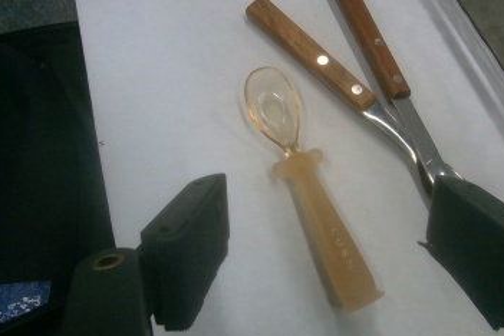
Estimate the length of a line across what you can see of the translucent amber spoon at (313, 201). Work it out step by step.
Real size: about 14.1 cm
Opposite edges: (258, 69), (359, 308)
Size in pixels = sqrt((359 - 258)^2 + (308 - 69)^2) = 259 px
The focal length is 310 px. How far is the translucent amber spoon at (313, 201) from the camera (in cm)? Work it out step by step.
Depth = focal length * real size / size in pixels = 310 * 14.1 / 259 = 16.9 cm
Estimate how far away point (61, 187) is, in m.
0.19
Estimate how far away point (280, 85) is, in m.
0.18
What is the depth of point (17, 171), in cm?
18.0
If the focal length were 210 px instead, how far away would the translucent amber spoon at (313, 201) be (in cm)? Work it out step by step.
Depth = focal length * real size / size in pixels = 210 * 14.1 / 259 = 11.4 cm
